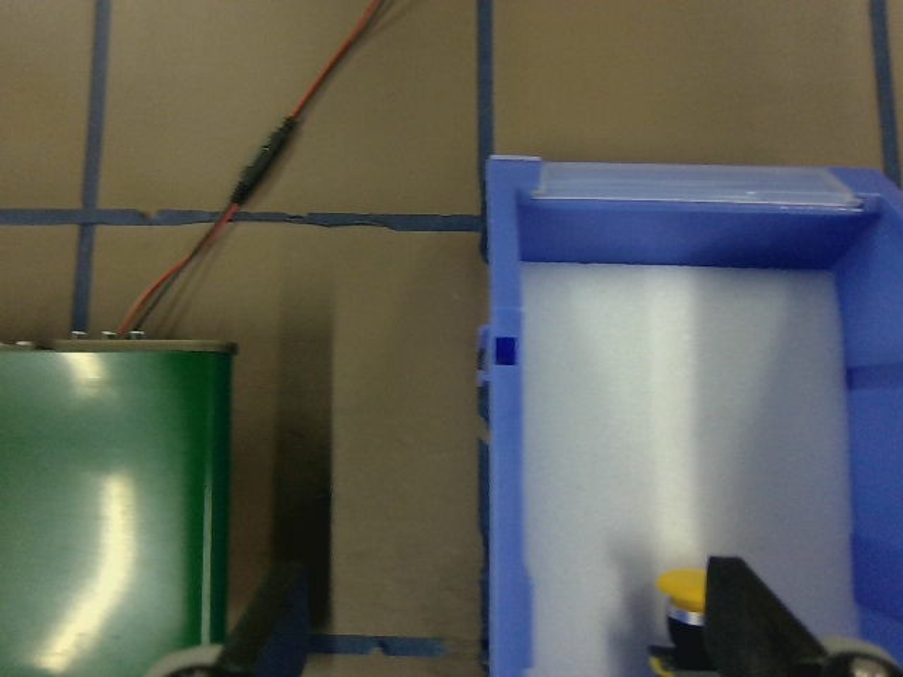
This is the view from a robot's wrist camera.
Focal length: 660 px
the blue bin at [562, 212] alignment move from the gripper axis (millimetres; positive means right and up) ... 40, 101
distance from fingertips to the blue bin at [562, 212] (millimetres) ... 203
